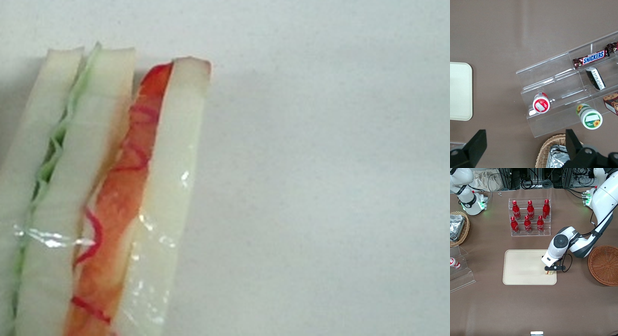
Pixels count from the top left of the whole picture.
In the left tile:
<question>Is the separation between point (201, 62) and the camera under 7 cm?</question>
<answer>no</answer>
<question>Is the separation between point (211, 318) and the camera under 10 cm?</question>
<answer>no</answer>
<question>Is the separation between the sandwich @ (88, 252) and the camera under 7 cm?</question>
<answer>no</answer>
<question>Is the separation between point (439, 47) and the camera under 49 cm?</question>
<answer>yes</answer>
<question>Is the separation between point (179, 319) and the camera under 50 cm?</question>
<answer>yes</answer>
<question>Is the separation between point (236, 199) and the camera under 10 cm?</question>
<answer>no</answer>
